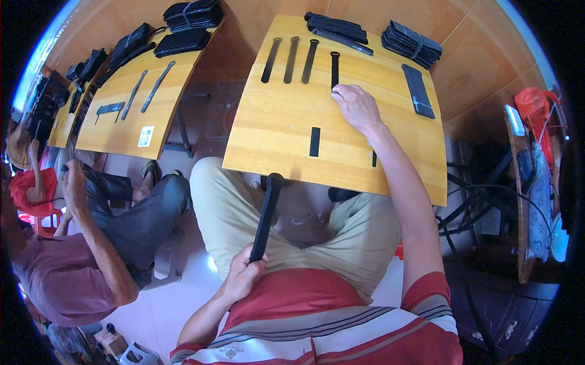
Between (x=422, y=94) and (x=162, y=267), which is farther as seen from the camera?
(x=162, y=267)

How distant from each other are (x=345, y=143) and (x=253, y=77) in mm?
284

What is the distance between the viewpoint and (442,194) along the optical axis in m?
0.396

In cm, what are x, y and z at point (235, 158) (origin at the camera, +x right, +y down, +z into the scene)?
(-11.2, -5.7, 39.0)

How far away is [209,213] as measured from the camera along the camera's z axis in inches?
15.95

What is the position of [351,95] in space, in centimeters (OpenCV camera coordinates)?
(13.3, -19.0, 34.4)

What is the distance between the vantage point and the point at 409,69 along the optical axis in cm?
44.9

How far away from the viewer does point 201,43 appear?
0.420 meters

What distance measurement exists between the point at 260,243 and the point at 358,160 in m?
0.275

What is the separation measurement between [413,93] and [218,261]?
736 millimetres

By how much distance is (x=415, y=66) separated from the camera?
0.451 meters

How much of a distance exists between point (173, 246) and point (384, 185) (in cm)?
87.7

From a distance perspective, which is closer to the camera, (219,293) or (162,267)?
(219,293)

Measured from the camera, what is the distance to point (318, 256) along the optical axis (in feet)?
1.472

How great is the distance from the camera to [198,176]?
415 mm

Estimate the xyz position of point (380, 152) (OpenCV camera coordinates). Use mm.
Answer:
(192, -68, 350)

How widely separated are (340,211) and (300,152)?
0.383 metres

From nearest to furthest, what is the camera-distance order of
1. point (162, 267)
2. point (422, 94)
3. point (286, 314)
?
point (286, 314), point (422, 94), point (162, 267)

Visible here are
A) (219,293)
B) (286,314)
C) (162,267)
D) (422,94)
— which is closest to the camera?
(286,314)

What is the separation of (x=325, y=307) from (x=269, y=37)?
704 mm

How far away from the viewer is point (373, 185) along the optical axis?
0.393 m

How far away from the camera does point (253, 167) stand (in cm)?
38.7
